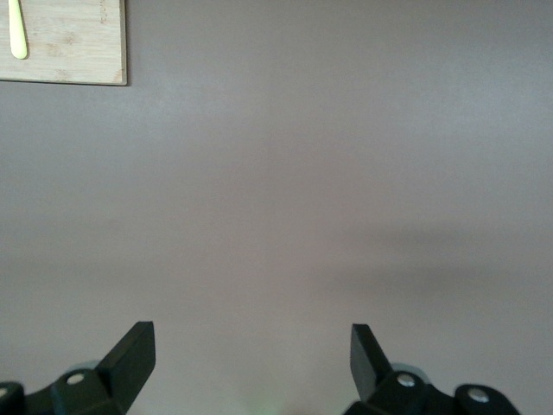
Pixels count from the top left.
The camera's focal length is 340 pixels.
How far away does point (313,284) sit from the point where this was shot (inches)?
24 inches
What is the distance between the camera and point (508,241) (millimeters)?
588 millimeters
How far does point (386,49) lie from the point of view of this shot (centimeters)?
53 centimeters
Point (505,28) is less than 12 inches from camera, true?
no
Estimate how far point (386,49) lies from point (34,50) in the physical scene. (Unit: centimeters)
57 centimeters
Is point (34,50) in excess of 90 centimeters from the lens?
no
